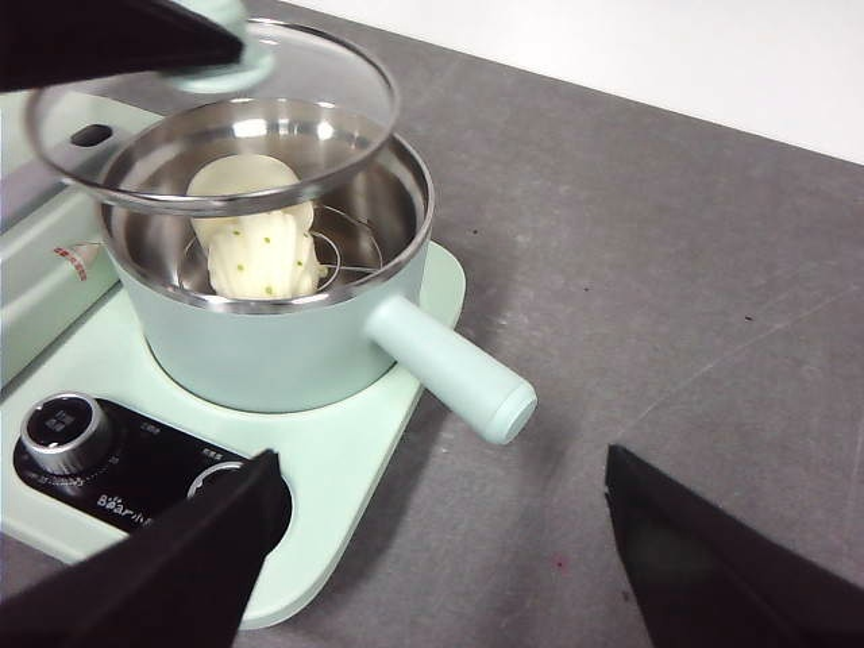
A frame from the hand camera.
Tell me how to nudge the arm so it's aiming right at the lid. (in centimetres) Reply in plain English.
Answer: Go 6.5 cm to the left and 5.7 cm up.
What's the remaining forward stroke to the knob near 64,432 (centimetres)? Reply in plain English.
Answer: Close to 13.0 cm.
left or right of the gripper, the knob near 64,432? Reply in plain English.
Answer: It's left for the knob near 64,432.
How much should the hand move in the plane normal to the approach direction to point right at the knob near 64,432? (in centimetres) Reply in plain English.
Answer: The alignment correction needed for the knob near 64,432 in the gripper's frame is 16.8 cm to the left and 7.1 cm down.
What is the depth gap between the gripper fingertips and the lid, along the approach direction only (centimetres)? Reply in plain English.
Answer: About 25.1 cm, forward only.
